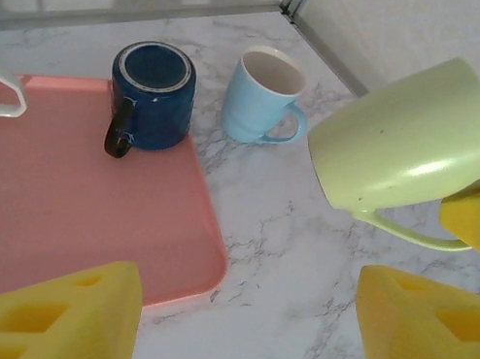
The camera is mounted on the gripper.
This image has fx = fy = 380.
1. Ignoring the half of the frame that the dark blue mug at (153,94) is missing from, which half remains to look at, right or left?
Left.
2. To pass between the light blue mug at (262,94) and the dark blue mug at (153,94) without going around either, which side of the light blue mug at (262,94) should the fingers skim past, left or right?
Left.
3. If this photo were flipped left to right, which half would the part of the pink tray at (54,226) appear in, right or left?
Right.
